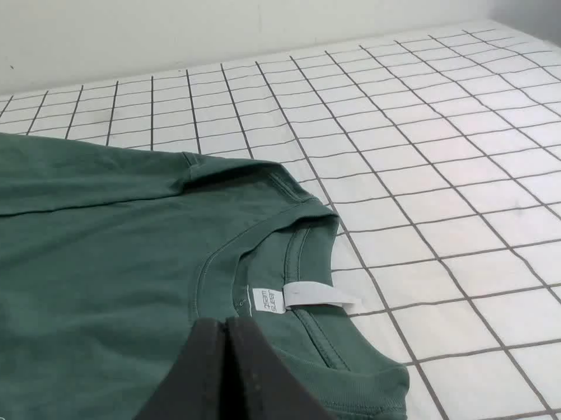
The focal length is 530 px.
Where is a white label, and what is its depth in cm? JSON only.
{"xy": [268, 298], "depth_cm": 31.9}
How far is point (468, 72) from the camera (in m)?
0.560
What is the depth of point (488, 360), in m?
0.266
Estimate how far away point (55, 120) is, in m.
0.606
